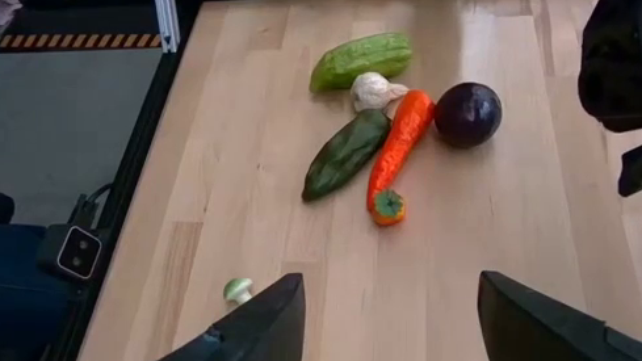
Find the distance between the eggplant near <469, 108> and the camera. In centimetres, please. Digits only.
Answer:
43.4
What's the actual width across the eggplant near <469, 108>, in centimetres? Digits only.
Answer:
6.8
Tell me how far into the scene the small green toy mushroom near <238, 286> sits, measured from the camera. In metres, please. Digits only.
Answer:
0.400
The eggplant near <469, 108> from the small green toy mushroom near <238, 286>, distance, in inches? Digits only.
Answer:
11.4
